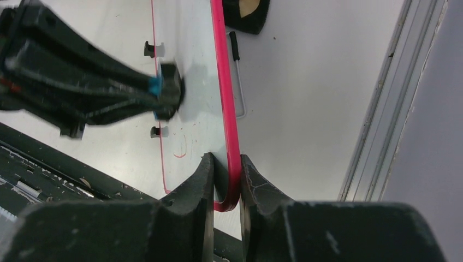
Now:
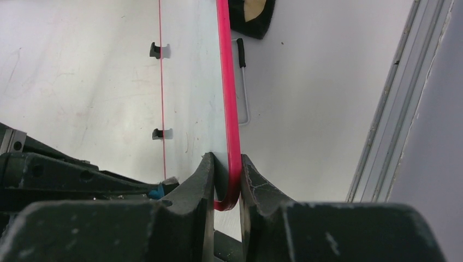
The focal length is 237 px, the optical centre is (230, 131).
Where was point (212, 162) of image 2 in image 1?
on the gripper
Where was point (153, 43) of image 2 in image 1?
[147, 42]
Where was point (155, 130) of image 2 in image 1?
[153, 128]
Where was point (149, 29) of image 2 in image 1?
[143, 28]
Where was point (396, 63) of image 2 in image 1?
[390, 55]
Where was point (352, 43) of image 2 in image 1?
[346, 37]
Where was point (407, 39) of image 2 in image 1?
[401, 31]
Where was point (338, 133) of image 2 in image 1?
[332, 128]
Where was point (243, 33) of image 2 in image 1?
[239, 29]
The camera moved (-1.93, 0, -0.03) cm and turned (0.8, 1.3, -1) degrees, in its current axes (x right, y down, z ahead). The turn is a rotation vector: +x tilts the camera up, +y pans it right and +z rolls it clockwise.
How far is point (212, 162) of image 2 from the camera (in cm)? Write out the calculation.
Match in image 1: it moves with the camera, so can't triangulate
Estimated depth ≈ 12.6 cm
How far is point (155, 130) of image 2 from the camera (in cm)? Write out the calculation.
Match in image 1: (153, 128)
Lens distortion: small
With the camera's turn undone = (153, 128) rotated by (-0.8, -1.3, 1) degrees = (147, 130)
Disparity in x = 147 - 155 = -8 px, too small to triangulate
Estimated depth ≈ 42.1 cm
